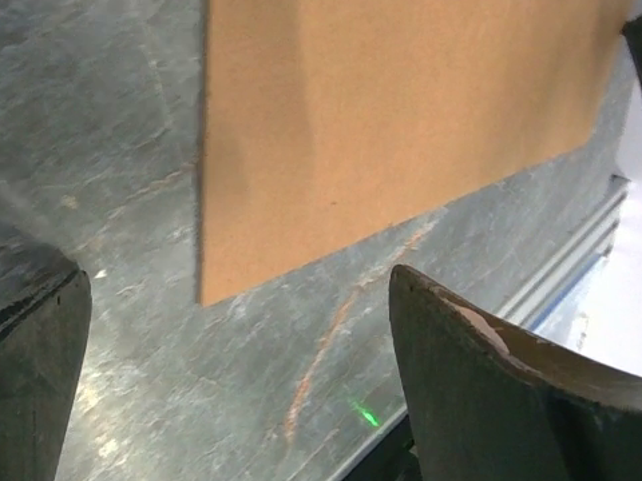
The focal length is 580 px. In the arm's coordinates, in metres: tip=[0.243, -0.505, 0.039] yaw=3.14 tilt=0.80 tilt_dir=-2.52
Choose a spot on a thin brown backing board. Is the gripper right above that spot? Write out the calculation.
Thin brown backing board: pixel (420, 6)
Spot straight below the gripper: (174, 241)
Offset right in the picture ≈ 0.106 m
Offset up in the picture ≈ 0.057 m
Picture right, in the arm's axes = (cos(yaw), sin(yaw)) = (cos(3.14), sin(3.14)) = (-1.000, 0.002)
Picture up, in the arm's axes = (-sin(yaw), cos(yaw)) = (-0.002, -1.000)
Move = offset right × picture right + offset up × picture up = 0.106 × (-1.000, 0.002) + 0.057 × (-0.002, -1.000) = (-0.106, -0.057) m
Target = tip + move = (0.243, -0.505) + (-0.106, -0.057) = (0.137, -0.562) m
Distance to move = √((-0.106)² + (-0.057)²) = 0.120 m
Lined up (within 0.02 m)? 0.120 ≥ 0.02, so no
